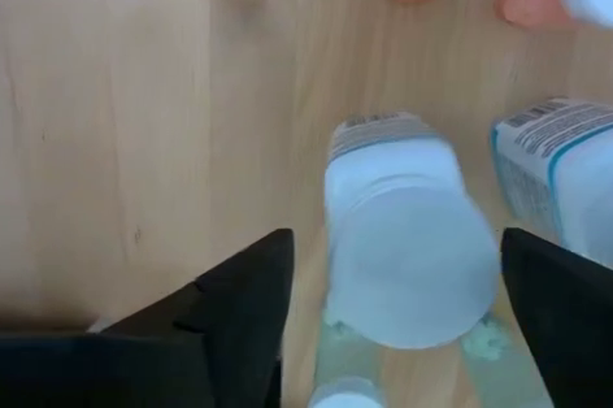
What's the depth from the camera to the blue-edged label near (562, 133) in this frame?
12.7cm.
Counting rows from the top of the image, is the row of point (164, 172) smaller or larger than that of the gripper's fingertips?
Smaller.
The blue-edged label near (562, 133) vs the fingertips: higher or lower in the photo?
Higher.
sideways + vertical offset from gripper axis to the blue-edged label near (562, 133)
Right: 5.3cm, up: 2.5cm.
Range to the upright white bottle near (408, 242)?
9.5cm.
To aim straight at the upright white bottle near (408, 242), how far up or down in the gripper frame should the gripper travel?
Up: 0.9cm.
